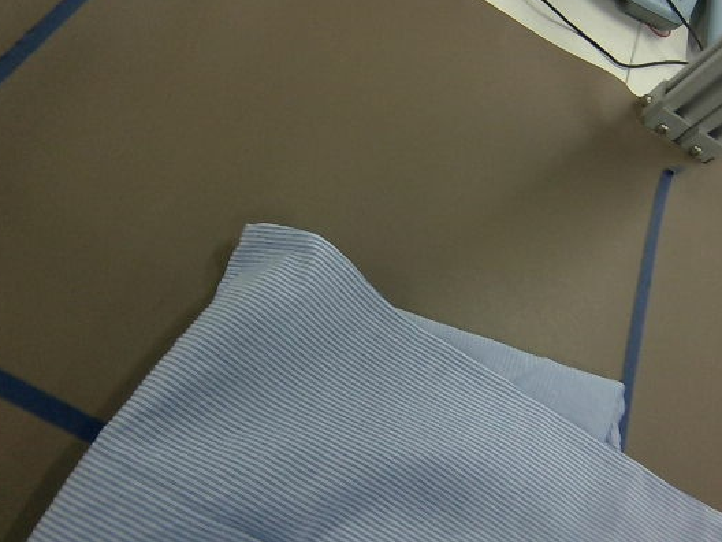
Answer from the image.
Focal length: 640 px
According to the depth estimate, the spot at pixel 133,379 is 11.7 inches from the camera.
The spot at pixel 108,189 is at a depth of 13.0 inches.
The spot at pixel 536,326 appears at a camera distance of 15.2 inches.
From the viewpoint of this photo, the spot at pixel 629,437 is 14.8 inches away.
